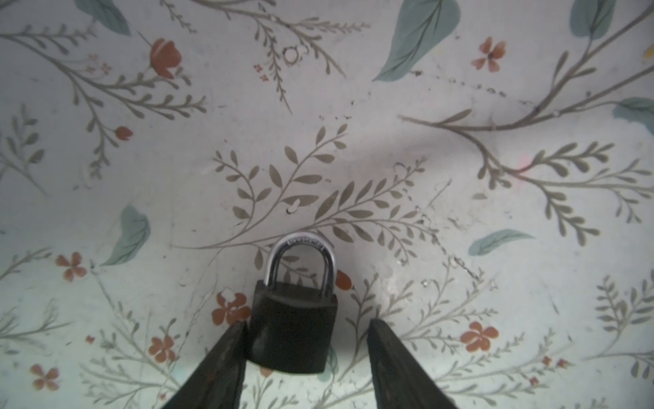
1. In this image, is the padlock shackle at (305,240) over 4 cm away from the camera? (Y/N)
Y
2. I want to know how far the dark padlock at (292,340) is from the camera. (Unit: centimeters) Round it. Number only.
8
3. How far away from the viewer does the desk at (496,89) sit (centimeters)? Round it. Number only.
8
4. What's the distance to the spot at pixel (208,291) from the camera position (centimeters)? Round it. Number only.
10
